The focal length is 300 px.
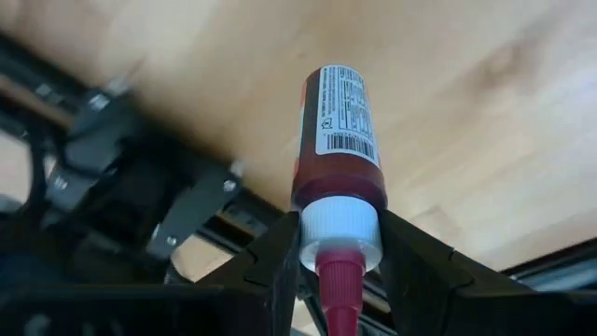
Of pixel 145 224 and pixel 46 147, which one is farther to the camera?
pixel 46 147

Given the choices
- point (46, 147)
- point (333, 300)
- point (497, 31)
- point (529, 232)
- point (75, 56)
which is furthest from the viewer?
point (529, 232)

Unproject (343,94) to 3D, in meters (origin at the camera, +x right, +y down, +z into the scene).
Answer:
(0.019, -0.033, 0.131)

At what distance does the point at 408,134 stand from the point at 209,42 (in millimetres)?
155

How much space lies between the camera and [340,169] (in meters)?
0.101

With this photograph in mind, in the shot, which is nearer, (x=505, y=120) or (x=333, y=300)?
(x=333, y=300)

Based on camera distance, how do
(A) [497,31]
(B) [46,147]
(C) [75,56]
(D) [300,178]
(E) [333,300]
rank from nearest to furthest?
(E) [333,300], (D) [300,178], (A) [497,31], (C) [75,56], (B) [46,147]

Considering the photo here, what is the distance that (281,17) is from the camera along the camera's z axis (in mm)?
181

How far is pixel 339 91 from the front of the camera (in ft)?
0.435

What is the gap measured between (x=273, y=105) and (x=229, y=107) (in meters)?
0.033

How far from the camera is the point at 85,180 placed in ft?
0.710

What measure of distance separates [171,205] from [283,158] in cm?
9.3

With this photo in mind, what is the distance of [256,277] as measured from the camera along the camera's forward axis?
6.1 cm

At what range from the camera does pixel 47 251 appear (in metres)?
0.130

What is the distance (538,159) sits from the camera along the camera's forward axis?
9.26 inches

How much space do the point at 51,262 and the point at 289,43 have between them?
0.169 meters

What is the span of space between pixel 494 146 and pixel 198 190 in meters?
0.236

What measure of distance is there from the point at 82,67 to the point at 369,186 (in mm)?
222

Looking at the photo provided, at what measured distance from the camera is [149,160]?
0.214m

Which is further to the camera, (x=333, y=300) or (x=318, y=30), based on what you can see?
(x=318, y=30)

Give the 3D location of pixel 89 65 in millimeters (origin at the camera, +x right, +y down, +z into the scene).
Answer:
(-148, -74, 209)

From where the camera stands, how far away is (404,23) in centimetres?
17.9

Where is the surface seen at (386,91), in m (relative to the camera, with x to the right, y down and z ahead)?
(0.059, -0.055, 0.208)
